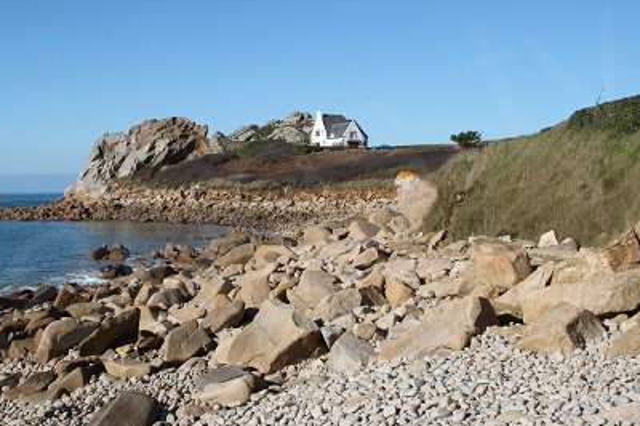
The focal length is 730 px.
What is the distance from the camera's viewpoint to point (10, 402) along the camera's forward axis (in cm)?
895

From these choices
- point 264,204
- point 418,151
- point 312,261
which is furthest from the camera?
point 418,151

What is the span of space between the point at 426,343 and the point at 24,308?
10054 mm

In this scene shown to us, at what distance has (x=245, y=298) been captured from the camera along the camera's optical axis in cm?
1219

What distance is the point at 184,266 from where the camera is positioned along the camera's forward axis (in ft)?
71.2

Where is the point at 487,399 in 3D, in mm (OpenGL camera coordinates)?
(1440, -1616, -6439)

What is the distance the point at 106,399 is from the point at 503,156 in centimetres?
1120

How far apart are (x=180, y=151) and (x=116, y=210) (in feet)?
65.0

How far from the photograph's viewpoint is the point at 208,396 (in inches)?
314

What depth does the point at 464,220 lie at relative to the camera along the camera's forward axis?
1541 cm

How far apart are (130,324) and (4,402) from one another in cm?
244

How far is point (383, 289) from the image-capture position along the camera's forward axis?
11.3 meters

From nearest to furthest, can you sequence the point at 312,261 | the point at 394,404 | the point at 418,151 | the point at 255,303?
1. the point at 394,404
2. the point at 255,303
3. the point at 312,261
4. the point at 418,151

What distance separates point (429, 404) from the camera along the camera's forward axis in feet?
21.3

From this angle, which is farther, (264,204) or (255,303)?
(264,204)

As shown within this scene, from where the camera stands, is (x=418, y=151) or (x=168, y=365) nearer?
(x=168, y=365)

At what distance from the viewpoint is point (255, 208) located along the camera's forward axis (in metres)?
44.1

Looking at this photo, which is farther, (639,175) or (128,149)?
(128,149)

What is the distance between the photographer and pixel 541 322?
786 cm

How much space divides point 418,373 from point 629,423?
7.22 ft

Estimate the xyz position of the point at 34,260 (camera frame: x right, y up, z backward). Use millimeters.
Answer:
(-10332, -1710, -25670)

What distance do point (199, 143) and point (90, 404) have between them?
64478mm

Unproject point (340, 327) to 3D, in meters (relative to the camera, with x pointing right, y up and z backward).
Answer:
(0.26, -1.50, -9.58)
